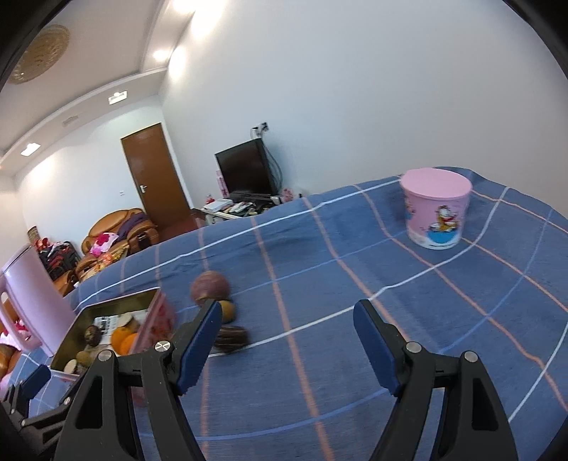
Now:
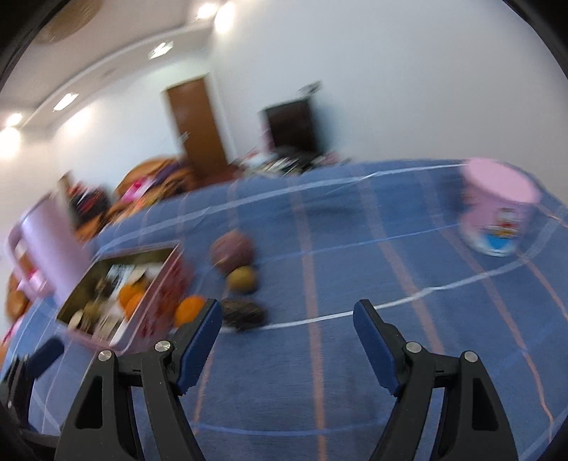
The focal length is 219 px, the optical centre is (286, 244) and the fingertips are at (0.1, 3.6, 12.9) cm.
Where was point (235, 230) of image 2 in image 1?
[209, 270]
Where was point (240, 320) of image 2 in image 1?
[227, 343]
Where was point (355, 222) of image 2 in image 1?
[315, 246]
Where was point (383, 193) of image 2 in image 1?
[337, 217]
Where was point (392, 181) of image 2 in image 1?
[343, 206]
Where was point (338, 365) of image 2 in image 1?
[319, 362]
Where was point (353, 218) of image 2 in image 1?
[313, 244]
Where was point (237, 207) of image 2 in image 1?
[208, 248]
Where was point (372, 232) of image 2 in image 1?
[332, 252]
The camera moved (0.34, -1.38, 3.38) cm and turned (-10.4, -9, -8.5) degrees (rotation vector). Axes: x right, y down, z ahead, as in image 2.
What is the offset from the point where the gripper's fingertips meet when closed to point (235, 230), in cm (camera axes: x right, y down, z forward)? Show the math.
Same point in image 1: (209, 270)
Lens distortion: too large to triangulate
Depth by eye ≈ 28.5 cm
Right of the camera ≈ -6.8 cm
Down from the camera ≈ -1.8 cm
Offset = (right, down, depth) - fingertips = (-6.8, -1.8, 28.5) - (0.1, 3.6, 12.9) = (-6.9, -5.4, 15.6) cm
If I closed now, would that point be between the fingertips? no
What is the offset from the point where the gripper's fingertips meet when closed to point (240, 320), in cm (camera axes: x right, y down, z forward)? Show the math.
Same point in image 1: (227, 343)
Lens distortion: too large to triangulate
Depth by eye ≈ 16.5 cm
Right of the camera ≈ -3.7 cm
Down from the camera ≈ 6.0 cm
Offset = (right, down, depth) - fingertips = (-3.7, 6.0, 16.5) - (0.1, 3.6, 12.9) = (-3.8, 2.4, 3.6) cm
If I closed now, would that point be between the fingertips? no
